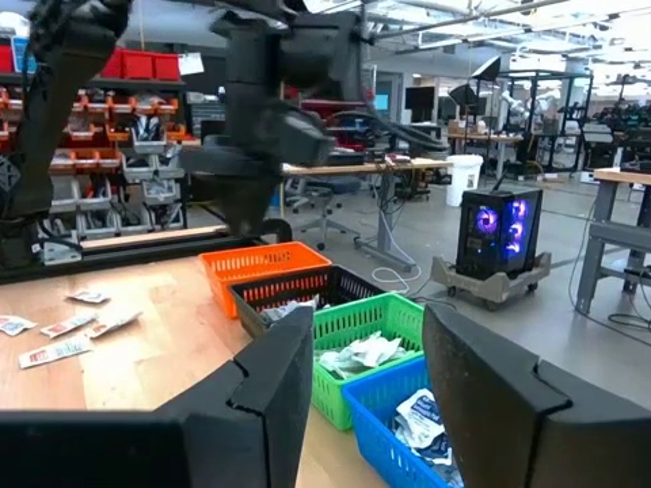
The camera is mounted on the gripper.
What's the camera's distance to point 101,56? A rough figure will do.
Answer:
0.52 m.
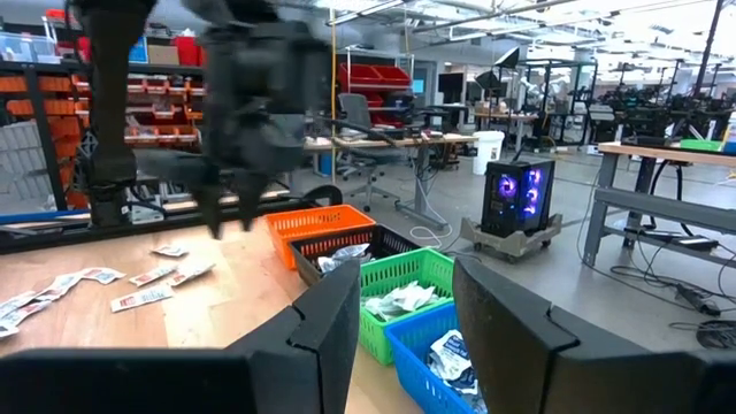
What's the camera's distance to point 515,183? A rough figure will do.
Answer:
2.23 m.
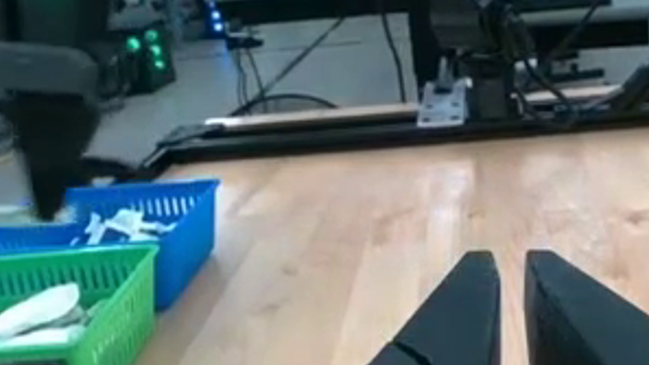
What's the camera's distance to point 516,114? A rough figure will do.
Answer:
0.75 m.
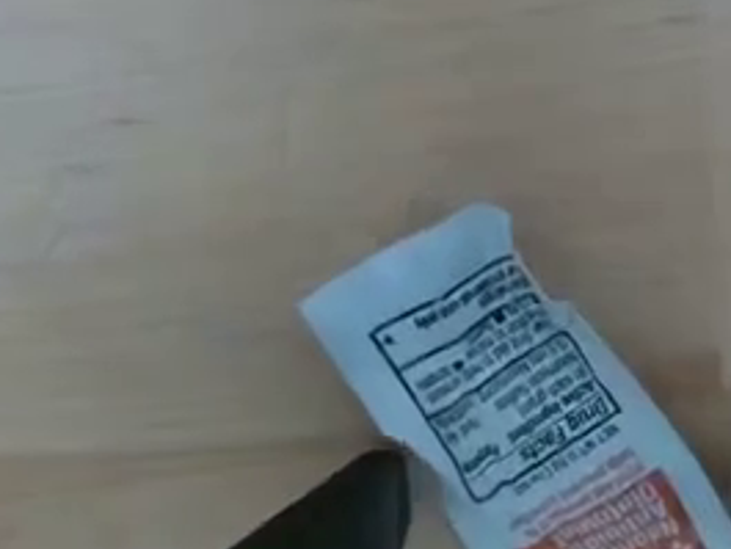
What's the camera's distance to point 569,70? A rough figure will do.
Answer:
0.09 m.
